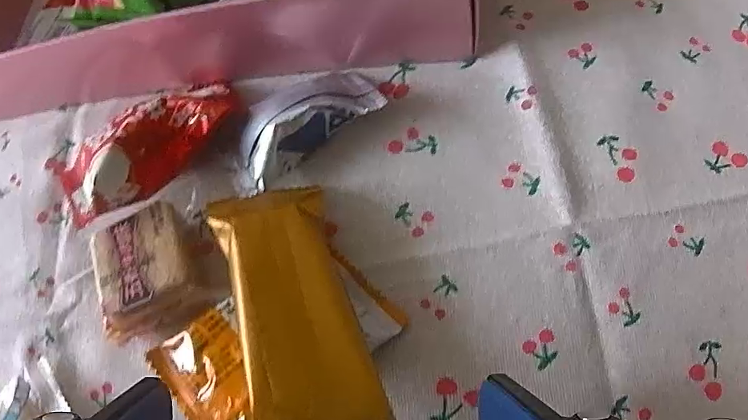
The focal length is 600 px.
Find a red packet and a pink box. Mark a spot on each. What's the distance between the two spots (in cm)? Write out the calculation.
Red packet: pixel (148, 150), depth ≈ 21.0 cm
Pink box: pixel (196, 50), depth ≈ 22.0 cm
Offset across the image ≈ 4.3 cm
Depth offset = 22.0 − 21.0 = 1.0 cm
Distance = √(offset across the image² + depth offset²) = √(4.3² + 1.0²) = 4.4 cm
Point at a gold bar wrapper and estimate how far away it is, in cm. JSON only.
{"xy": [295, 330], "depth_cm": 16.7}
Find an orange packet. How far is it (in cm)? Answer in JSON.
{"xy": [205, 378], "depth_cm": 18.4}
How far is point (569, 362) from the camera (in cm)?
16.6
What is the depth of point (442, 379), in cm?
17.5
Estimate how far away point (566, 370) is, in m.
0.166
